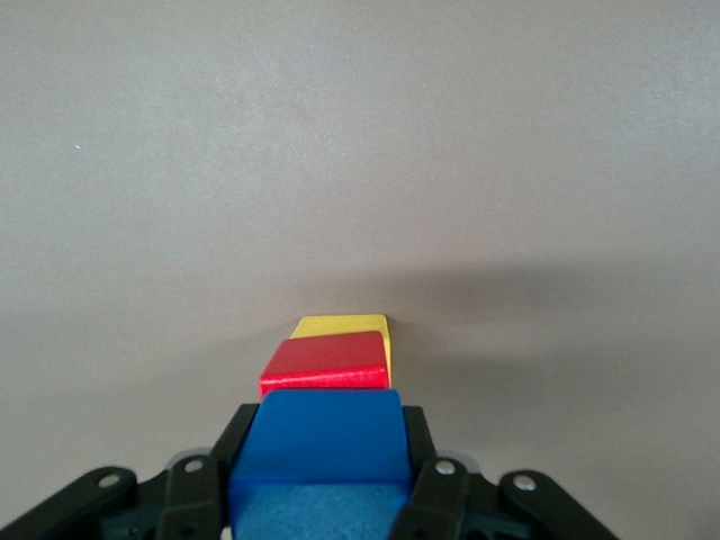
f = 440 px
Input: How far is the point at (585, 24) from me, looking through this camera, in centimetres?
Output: The depth is 23.2 centimetres.
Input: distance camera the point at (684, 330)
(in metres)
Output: Looks like 0.256 metres.
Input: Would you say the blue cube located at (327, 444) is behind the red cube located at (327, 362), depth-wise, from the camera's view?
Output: No.
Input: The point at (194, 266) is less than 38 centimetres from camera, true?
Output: Yes.
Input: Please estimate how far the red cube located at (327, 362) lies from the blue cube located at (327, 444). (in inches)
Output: 1.8 inches
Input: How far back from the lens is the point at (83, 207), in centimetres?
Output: I'd estimate 25.3 centimetres.
